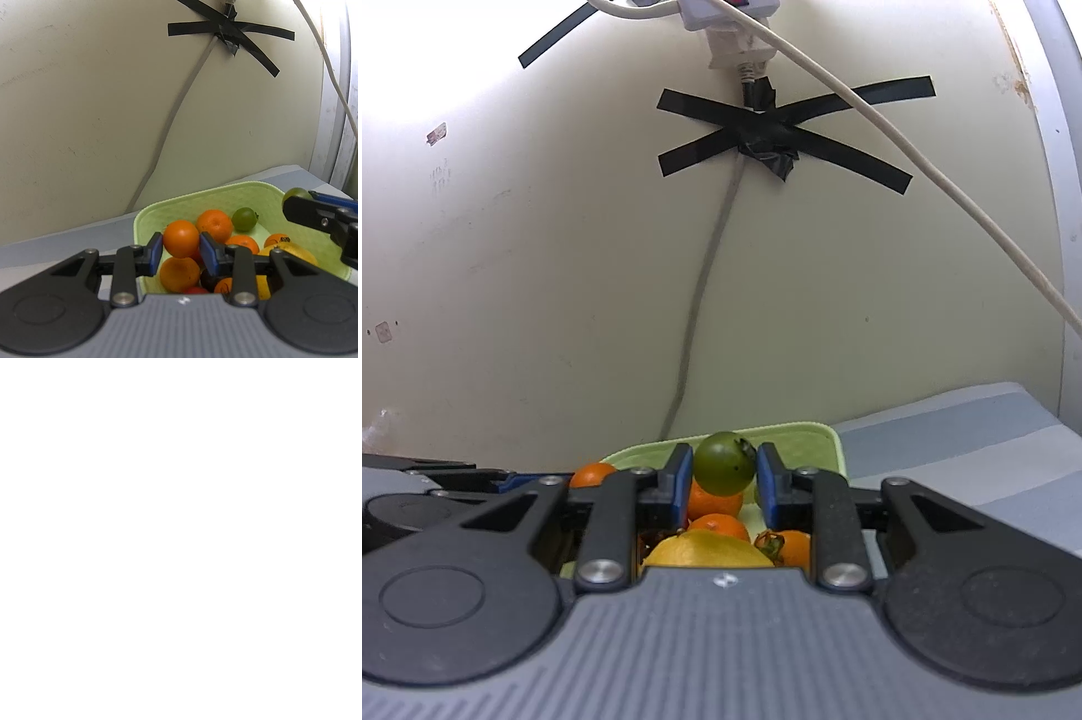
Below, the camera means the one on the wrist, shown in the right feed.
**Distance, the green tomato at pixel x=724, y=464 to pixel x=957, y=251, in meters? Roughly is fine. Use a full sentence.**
From the green tomato at pixel x=724, y=464 to pixel x=957, y=251 it is 0.29 meters.

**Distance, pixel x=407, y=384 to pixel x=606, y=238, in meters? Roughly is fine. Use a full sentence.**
From pixel x=407, y=384 to pixel x=606, y=238 it is 0.35 meters.

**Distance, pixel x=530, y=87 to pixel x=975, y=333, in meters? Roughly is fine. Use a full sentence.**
From pixel x=530, y=87 to pixel x=975, y=333 it is 0.47 meters.

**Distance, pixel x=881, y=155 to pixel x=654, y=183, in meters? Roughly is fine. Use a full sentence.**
From pixel x=881, y=155 to pixel x=654, y=183 it is 0.19 meters.

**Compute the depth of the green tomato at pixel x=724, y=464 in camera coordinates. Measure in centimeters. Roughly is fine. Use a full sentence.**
In this image, the depth of the green tomato at pixel x=724, y=464 is roughly 14 centimeters.

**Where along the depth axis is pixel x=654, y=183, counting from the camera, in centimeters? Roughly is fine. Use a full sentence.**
The camera is separated from pixel x=654, y=183 by 31 centimeters.

